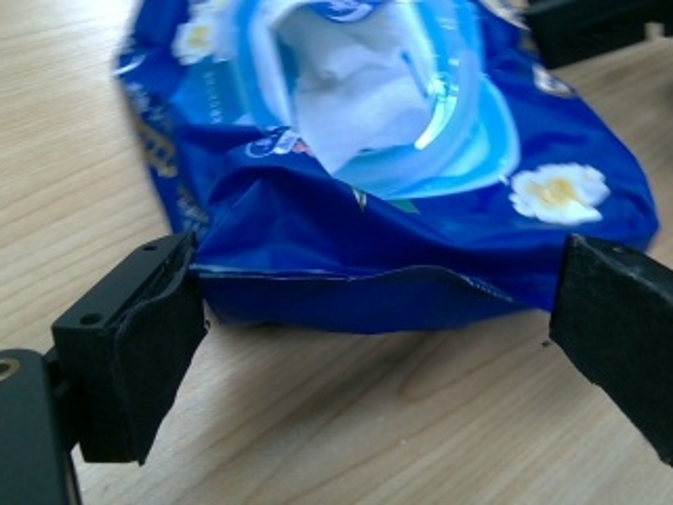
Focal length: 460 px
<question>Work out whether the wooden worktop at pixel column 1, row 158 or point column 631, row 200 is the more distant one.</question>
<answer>wooden worktop at pixel column 1, row 158</answer>
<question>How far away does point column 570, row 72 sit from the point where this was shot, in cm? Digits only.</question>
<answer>21.3</answer>
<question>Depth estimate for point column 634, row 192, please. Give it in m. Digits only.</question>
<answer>0.113</answer>
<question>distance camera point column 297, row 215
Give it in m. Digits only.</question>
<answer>0.092</answer>
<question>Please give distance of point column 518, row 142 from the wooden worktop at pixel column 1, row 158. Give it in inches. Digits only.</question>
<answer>6.9</answer>
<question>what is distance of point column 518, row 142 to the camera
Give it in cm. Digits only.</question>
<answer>13.4</answer>
